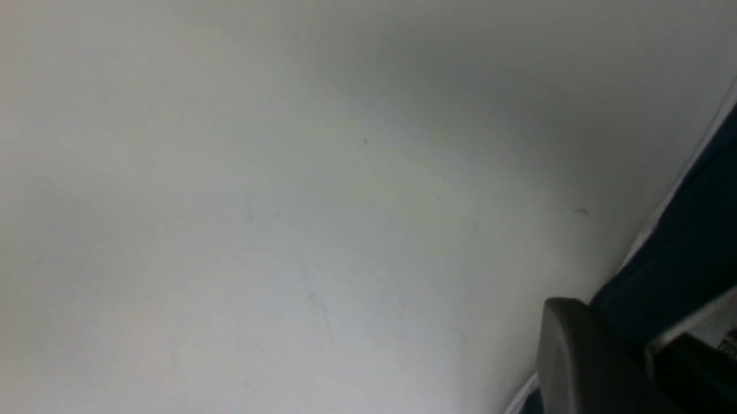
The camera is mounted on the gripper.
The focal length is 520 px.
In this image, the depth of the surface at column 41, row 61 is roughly 159 mm.
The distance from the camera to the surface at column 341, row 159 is 158 mm.
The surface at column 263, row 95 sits 156 mm from the camera.
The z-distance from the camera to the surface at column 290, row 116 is 156 mm.
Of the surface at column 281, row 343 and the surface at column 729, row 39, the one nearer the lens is the surface at column 729, row 39.
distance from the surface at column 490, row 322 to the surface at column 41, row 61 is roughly 161 mm
